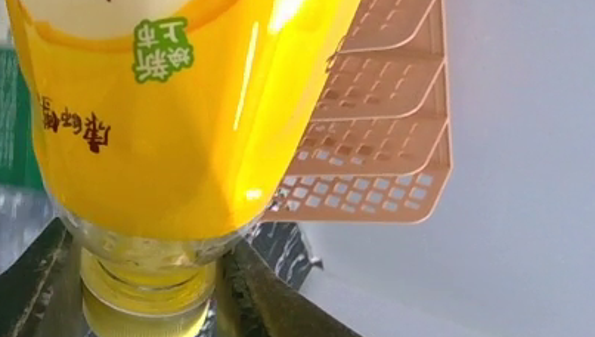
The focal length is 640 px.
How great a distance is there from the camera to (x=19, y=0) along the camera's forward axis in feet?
0.253

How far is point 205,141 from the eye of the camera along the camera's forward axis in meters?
0.085

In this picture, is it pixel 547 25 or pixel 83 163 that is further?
pixel 547 25

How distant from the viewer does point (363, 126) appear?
0.699 metres

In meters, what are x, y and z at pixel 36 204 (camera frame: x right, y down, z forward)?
(-0.070, 0.010, 0.163)

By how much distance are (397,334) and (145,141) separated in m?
1.117

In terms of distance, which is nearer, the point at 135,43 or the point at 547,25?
the point at 135,43

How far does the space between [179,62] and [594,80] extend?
62.7cm

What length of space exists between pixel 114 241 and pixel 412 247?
36.94 inches

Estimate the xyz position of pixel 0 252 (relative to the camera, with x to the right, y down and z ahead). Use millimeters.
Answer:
(-84, 24, 171)

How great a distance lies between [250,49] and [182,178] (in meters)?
0.021

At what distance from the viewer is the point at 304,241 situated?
1151 millimetres

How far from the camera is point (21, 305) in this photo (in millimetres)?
82

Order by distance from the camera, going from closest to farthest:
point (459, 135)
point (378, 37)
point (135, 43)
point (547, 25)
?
point (135, 43) < point (378, 37) < point (547, 25) < point (459, 135)

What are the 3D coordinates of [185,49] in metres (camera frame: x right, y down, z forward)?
(-0.014, -0.014, 0.076)

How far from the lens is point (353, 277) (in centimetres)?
118.9

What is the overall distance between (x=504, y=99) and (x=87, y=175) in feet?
2.159

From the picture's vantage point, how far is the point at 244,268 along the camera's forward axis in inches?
4.07

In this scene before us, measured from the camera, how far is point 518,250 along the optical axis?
88.4 cm

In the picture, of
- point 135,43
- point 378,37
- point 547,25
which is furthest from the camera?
point 547,25

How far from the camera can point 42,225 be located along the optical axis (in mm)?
168

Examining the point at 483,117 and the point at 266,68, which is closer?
the point at 266,68

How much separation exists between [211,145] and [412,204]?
0.650m
